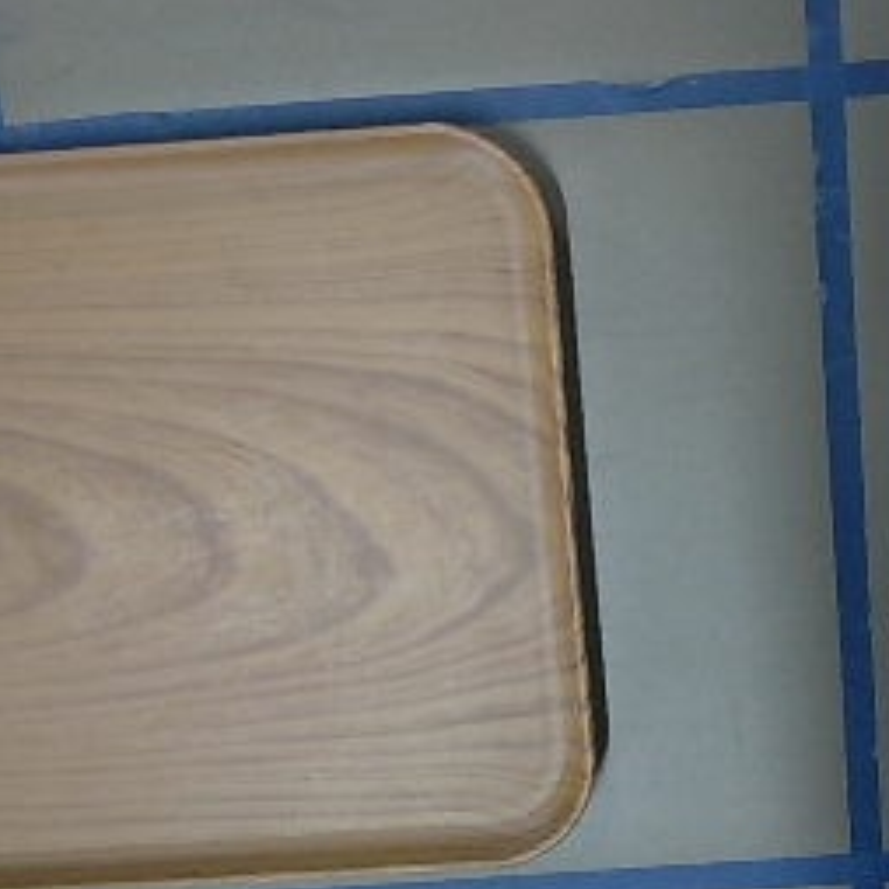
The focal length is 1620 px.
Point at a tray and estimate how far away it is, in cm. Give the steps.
Location: (75, 519)
Endpoints: (38, 157), (87, 883)
Apparent size = √((87 - 38)² + (883 - 157)²) = 728 px
Physical size ≈ 22.4 cm
Distance = focal length × physical size / apparent size = 1620 × 22.4 / 728 = 49.8 cm
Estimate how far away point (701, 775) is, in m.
0.50
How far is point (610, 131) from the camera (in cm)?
46.7
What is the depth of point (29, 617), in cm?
49.2
